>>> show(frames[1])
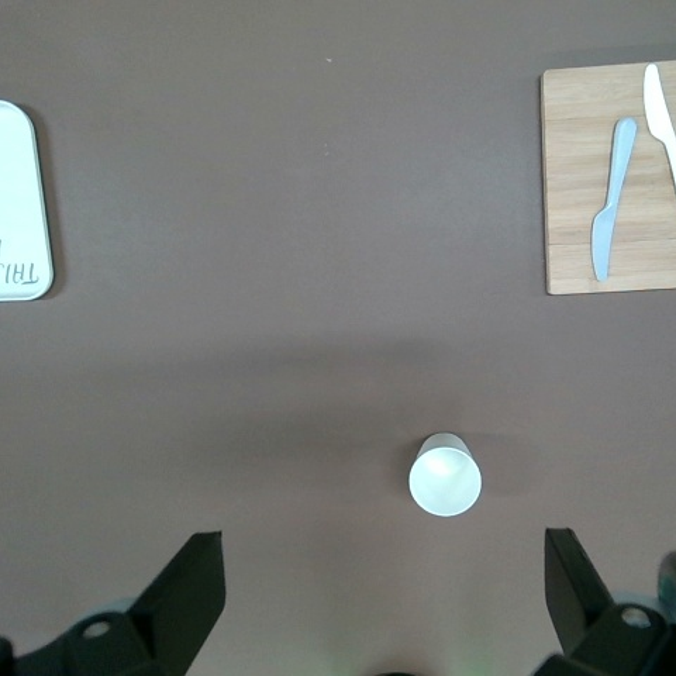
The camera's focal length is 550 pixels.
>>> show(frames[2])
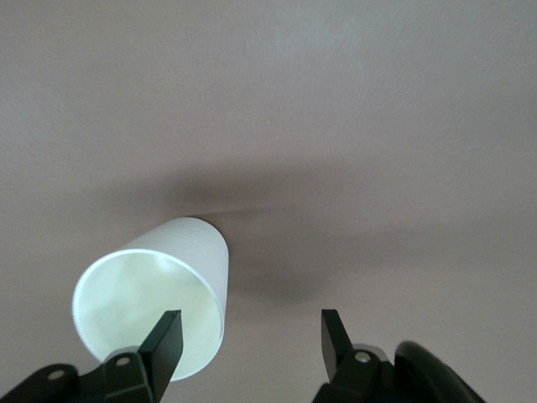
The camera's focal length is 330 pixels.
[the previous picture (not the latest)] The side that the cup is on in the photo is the right.
